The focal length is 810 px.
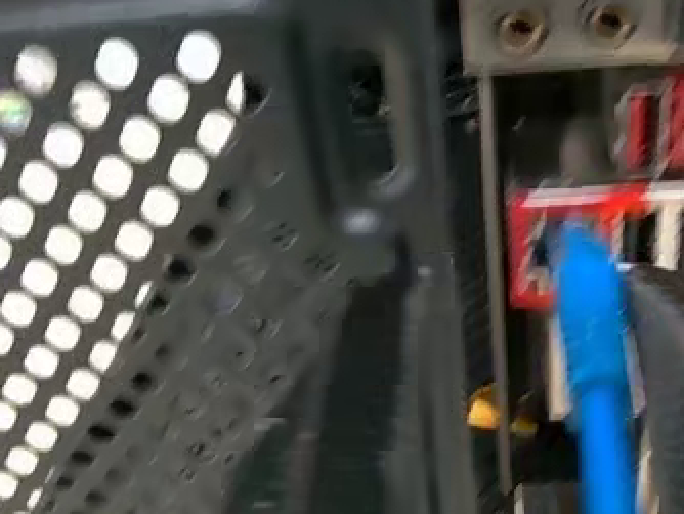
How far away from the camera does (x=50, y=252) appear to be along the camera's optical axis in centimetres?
12.6

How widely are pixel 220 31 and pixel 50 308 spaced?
0.055 m

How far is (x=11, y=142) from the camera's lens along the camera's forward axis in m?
0.116

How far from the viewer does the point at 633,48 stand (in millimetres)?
102

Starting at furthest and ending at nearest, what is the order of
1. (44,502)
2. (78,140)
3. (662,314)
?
(44,502)
(78,140)
(662,314)

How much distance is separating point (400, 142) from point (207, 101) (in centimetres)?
2.6

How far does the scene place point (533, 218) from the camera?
0.117 meters

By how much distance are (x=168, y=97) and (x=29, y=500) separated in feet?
0.285

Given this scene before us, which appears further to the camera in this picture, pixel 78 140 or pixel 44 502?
pixel 44 502

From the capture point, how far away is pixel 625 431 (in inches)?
3.37

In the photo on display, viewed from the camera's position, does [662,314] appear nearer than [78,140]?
Yes

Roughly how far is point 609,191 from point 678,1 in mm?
29

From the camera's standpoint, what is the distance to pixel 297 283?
0.124 meters

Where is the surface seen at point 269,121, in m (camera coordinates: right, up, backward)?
(-0.009, 0.018, -0.110)

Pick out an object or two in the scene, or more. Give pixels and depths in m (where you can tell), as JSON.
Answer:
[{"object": "red-framed port", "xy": [558, 240], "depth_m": 0.117}, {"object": "blue ethernet cable", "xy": [605, 447]}]

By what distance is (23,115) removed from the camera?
4.45 inches

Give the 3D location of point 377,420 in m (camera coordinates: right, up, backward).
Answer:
(0.003, -0.014, -0.072)

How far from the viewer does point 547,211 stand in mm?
117
